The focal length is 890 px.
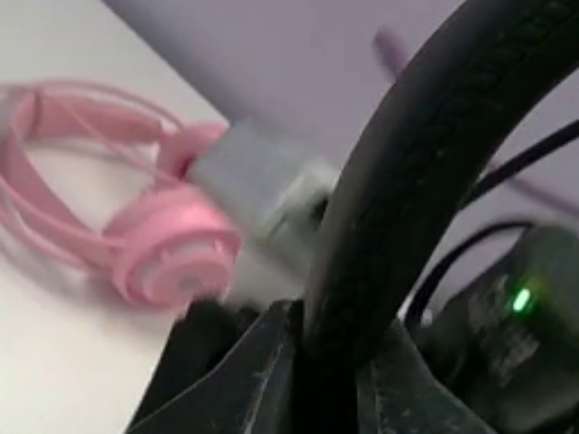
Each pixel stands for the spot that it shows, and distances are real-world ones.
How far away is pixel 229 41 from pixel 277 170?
0.621 meters

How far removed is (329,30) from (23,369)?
16.27 inches

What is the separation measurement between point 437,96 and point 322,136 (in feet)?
2.526

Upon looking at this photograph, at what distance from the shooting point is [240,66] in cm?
86.5

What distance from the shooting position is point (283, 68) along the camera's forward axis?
2.791ft

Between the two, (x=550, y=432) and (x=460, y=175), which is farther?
(x=550, y=432)

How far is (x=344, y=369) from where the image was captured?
11.3 cm

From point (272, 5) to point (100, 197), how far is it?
25.1cm

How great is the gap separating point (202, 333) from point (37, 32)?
573 millimetres

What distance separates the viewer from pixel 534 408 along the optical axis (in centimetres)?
28.9

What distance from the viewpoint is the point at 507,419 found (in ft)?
0.960

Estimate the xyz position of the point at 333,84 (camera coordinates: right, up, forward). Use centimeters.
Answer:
(4.3, 12.5, 84.0)

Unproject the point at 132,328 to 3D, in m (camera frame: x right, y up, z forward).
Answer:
(-0.112, -0.081, 0.651)

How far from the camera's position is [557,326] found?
27.0 cm

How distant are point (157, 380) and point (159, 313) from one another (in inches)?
15.77

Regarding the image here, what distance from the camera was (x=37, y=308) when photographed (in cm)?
61.2

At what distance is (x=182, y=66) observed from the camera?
2.911 feet

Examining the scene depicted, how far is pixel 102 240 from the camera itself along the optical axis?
1.989 ft

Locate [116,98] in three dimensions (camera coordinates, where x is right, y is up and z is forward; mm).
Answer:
(-142, 99, 751)
